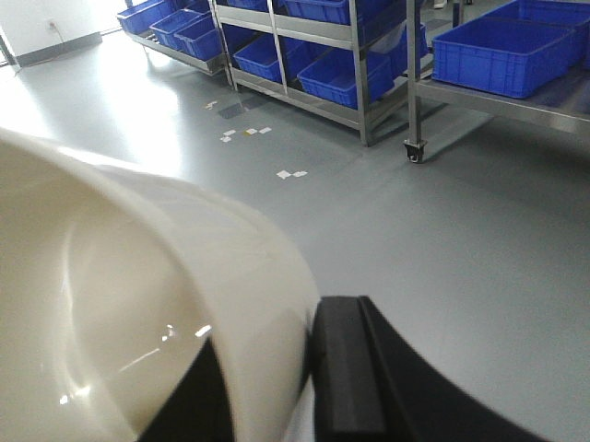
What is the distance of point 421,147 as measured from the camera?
2.010 m

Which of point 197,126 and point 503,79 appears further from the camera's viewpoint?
point 197,126

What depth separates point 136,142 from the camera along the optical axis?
110.62 inches

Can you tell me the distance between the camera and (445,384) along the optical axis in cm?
7.9

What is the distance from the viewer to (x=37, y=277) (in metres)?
0.167

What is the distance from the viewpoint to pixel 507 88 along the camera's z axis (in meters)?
1.584

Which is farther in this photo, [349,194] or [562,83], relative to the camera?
[349,194]

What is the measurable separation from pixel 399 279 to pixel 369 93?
996 millimetres

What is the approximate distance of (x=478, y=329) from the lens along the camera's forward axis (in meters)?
1.306

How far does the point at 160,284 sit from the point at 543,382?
127.1 centimetres

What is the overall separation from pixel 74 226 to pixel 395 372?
13.0cm

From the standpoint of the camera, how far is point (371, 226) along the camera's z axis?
1758 millimetres

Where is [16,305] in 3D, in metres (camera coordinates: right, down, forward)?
(-0.098, 0.036, 0.163)

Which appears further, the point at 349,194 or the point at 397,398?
the point at 349,194

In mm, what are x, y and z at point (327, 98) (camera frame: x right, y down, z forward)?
(188, -549, 2361)

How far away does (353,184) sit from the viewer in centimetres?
201.1

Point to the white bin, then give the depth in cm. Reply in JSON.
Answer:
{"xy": [138, 303], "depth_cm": 17.1}

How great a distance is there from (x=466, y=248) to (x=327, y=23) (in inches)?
46.22
